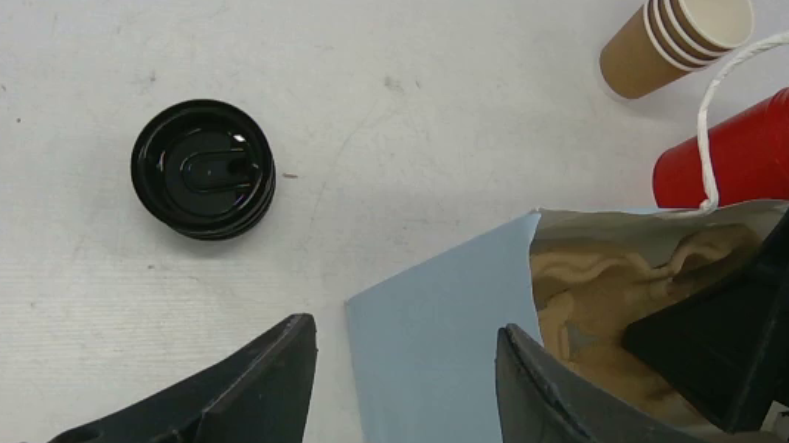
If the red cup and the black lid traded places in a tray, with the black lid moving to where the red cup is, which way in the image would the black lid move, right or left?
right
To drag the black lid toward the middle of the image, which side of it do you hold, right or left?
right
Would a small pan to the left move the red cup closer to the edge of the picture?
yes
